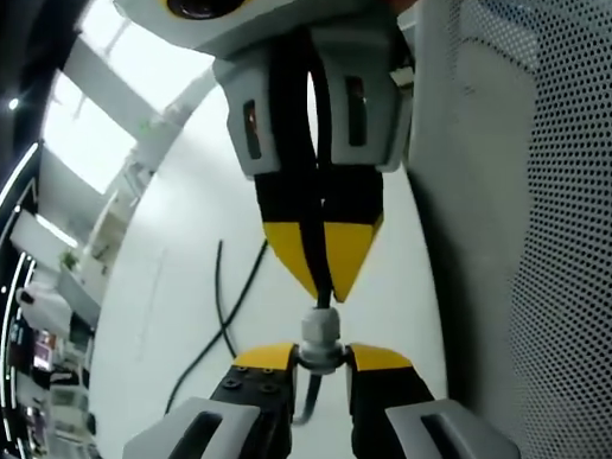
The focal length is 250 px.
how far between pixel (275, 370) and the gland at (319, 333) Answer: 35 mm
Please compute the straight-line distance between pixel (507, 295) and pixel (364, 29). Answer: 191 mm
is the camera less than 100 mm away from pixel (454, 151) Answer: No
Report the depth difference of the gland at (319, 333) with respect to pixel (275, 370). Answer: 30 mm
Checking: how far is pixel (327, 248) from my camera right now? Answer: 103 mm
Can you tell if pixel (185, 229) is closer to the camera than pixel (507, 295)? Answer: No
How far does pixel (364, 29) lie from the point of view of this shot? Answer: 65 mm
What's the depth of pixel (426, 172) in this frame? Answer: 245 mm
